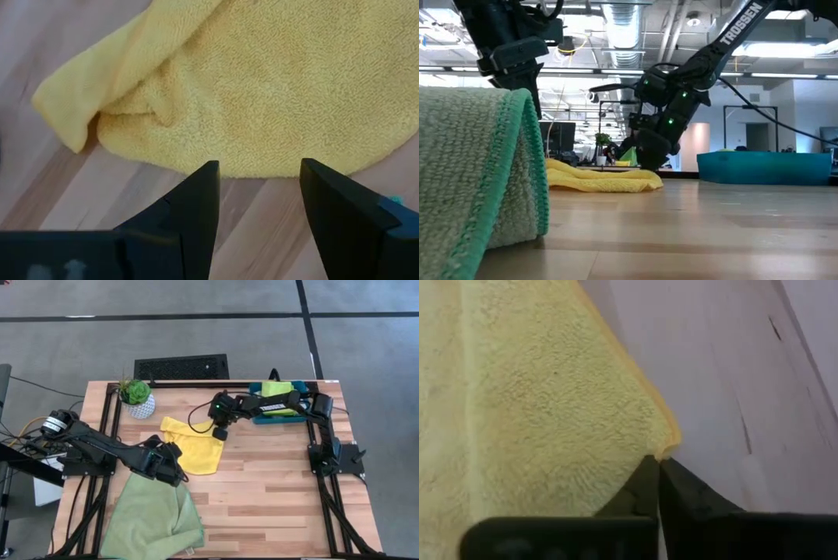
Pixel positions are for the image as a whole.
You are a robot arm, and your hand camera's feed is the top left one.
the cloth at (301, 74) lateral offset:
4.0 centimetres to the right
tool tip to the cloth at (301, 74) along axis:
11.5 centimetres
